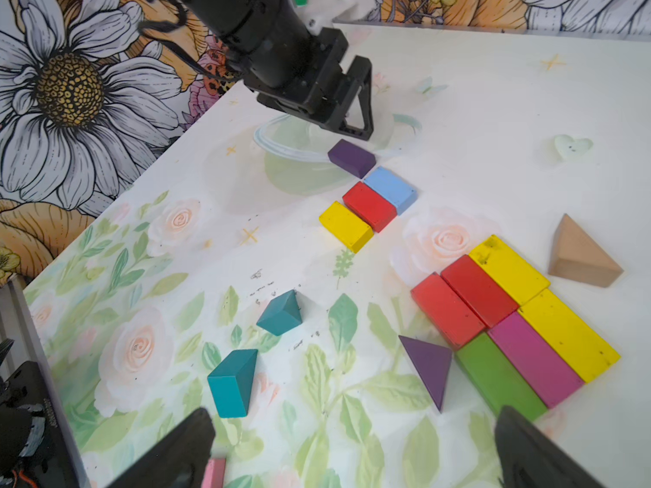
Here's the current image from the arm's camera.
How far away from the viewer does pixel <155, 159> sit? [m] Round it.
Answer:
0.61
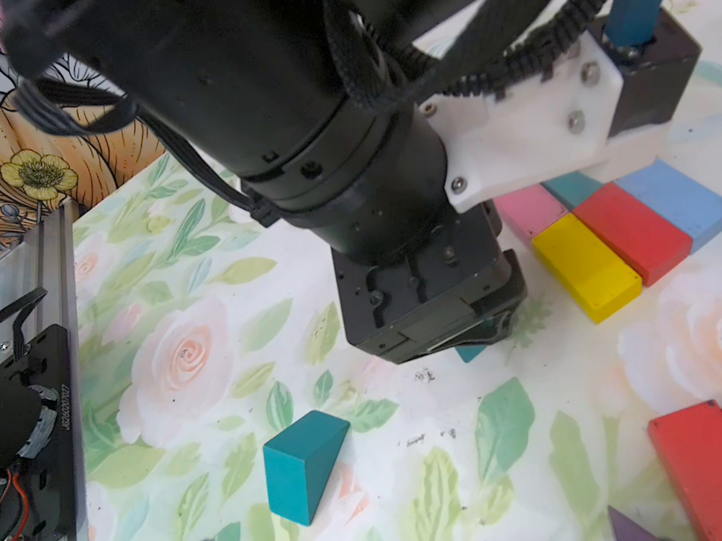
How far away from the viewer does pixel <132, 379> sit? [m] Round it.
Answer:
0.37
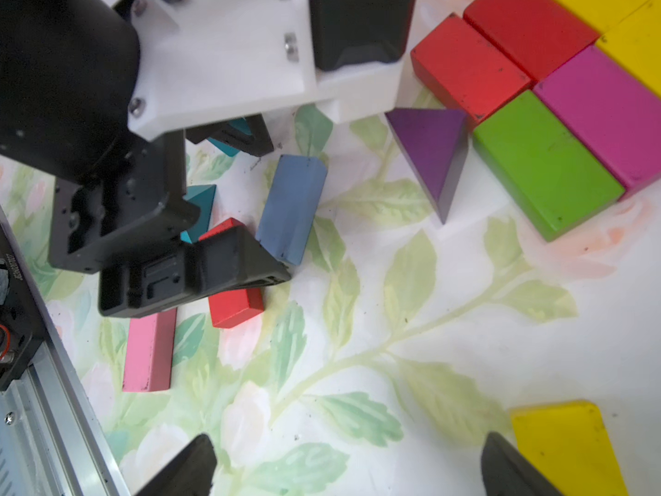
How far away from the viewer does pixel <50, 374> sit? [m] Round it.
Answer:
0.27
